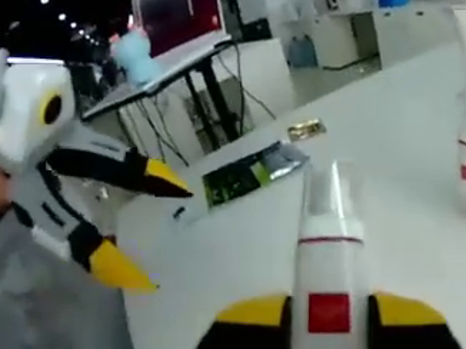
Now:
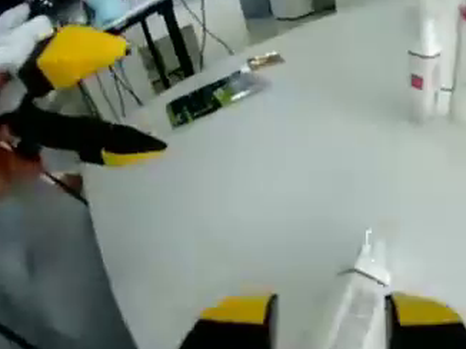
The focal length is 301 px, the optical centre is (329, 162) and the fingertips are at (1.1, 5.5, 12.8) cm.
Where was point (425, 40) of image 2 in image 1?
out of view
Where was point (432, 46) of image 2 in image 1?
out of view
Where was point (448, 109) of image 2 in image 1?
out of view
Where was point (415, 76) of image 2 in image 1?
[465, 167]
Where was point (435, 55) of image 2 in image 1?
out of view
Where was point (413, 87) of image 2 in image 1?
[464, 180]
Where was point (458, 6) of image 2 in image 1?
out of view
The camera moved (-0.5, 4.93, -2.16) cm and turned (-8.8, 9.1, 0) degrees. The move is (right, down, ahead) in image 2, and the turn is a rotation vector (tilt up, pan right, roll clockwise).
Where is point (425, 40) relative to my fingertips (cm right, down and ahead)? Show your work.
Match in image 1: out of view, so can't triangulate
Estimated depth ~ 25.4 cm
Right of the camera ~ 8.9 cm
Down from the camera ~ -11.3 cm
Offset = (right, down, depth) - fingertips = (8.9, -11.3, 25.4) - (1.1, 5.5, 12.8) = (7.8, -16.8, 12.6) cm
Would the fingertips close on that exact spot? no
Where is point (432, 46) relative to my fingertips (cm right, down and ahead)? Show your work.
Match in image 1: out of view, so can't triangulate
Estimated depth ~ 25.4 cm
Right of the camera ~ 9.6 cm
Down from the camera ~ -10.8 cm
Offset = (right, down, depth) - fingertips = (9.6, -10.8, 25.4) - (1.1, 5.5, 12.8) = (8.5, -16.3, 12.6) cm
Would the fingertips close on that exact spot? no
